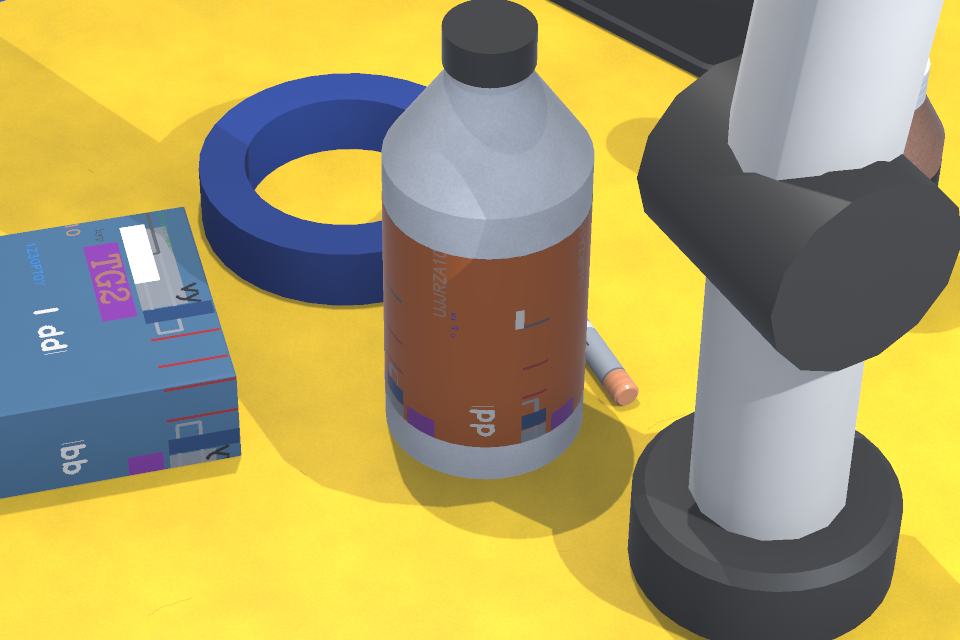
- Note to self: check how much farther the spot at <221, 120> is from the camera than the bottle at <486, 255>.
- approx. 17.5 cm
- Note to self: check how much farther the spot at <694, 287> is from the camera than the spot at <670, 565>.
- approx. 14.4 cm
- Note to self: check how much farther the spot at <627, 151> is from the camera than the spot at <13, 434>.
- approx. 16.5 cm
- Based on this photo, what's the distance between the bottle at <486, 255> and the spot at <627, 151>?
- approx. 21.5 cm
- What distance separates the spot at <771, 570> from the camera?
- approx. 87.8 cm
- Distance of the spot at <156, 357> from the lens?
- approx. 94.5 cm
